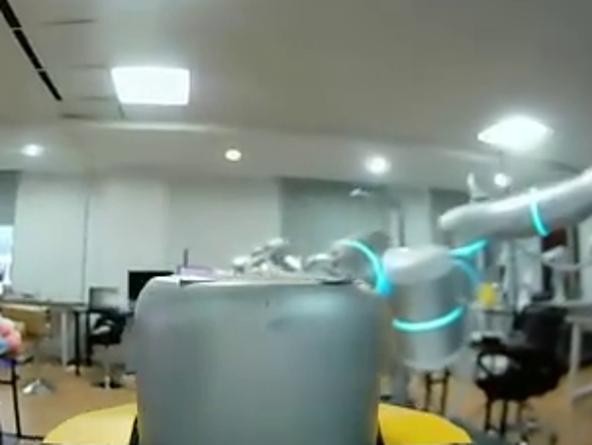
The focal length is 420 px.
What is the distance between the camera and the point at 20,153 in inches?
155.69

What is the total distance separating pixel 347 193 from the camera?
16.761 ft

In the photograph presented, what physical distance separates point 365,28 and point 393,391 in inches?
88.81

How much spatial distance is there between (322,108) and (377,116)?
568 mm

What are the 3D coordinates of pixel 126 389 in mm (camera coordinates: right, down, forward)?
(-1651, 1650, 3618)

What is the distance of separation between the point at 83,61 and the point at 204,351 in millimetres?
3133

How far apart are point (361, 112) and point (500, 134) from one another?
64.71 inches

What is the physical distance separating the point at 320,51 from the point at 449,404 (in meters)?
2.850

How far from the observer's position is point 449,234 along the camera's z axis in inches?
35.03

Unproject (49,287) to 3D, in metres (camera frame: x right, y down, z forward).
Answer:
(-2.811, 0.741, 4.134)

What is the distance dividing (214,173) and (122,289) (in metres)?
1.762

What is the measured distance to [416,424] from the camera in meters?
0.087

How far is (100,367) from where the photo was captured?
12.979ft

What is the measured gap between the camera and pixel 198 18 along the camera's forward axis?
2283mm

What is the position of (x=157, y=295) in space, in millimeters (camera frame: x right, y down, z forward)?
(-26, 14, 75)

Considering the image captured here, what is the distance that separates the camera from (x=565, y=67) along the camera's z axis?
2.664 metres

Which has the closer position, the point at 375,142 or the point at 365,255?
the point at 365,255

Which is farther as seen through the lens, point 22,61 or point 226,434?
point 22,61

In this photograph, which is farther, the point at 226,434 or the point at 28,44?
the point at 28,44

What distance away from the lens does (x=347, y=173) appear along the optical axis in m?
5.220

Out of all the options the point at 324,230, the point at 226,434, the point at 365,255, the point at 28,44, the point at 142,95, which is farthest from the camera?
the point at 324,230

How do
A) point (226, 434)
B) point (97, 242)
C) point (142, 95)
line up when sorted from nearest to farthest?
1. point (226, 434)
2. point (142, 95)
3. point (97, 242)

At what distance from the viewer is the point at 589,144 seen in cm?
416.4
